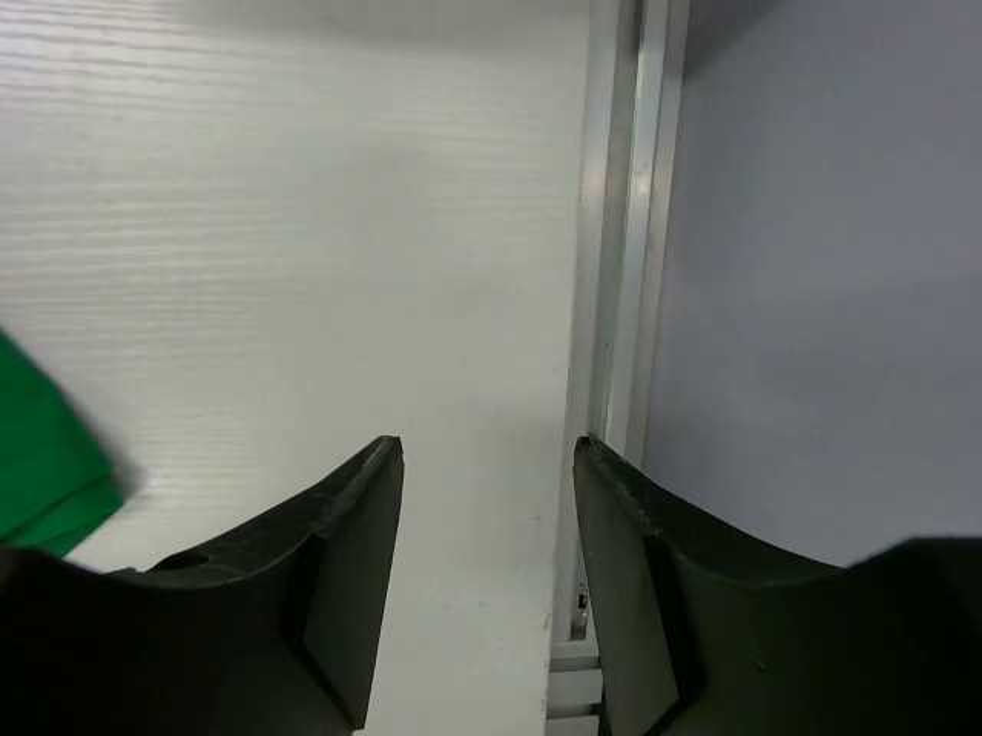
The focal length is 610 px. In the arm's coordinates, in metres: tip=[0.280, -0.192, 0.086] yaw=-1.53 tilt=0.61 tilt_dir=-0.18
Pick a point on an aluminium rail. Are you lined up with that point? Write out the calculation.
Aluminium rail: pixel (622, 308)
Going straight down, the gripper lands at: (454, 362)
Error right in the picture ~ 0.074 m
Error up in the picture ~ 0.014 m
Picture right, in the arm's axes = (cos(yaw), sin(yaw)) = (cos(-1.53), sin(-1.53)) = (0.041, -0.999)
Picture up, in the arm's axes = (-sin(yaw), cos(yaw)) = (0.999, 0.041)
Move = error right * picture right + error up * picture up = 0.074 * (0.041, -0.999) + 0.014 * (0.999, 0.041) = (0.017, -0.073) m
New position = tip + move = (0.280, -0.192) + (0.017, -0.073) = (0.297, -0.265) m
Length of the move = sqrt(0.017**2 + (-0.073)**2) = 0.075 m
Lined up (within 0.02 m)? 0.075 >= 0.02, so no
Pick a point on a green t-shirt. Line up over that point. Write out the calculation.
Green t-shirt: pixel (46, 460)
Going straight down, the gripper lands at: (454, 362)
Error right in the picture ~ -0.147 m
Error up in the picture ~ -0.029 m
Picture right, in the arm's axes = (cos(yaw), sin(yaw)) = (cos(-1.53), sin(-1.53)) = (0.041, -0.999)
Picture up, in the arm's axes = (-sin(yaw), cos(yaw)) = (0.999, 0.041)
Move = error right * picture right + error up * picture up = -0.147 * (0.041, -0.999) + (-0.029) * (0.999, 0.041) = (-0.035, 0.146) m
New position = tip + move = (0.280, -0.192) + (-0.035, 0.146) = (0.245, -0.046) m
Length of the move = sqrt((-0.035)**2 + 0.146**2) = 0.150 m
Already lined up (within 0.02 m)? 0.150 >= 0.02, so no
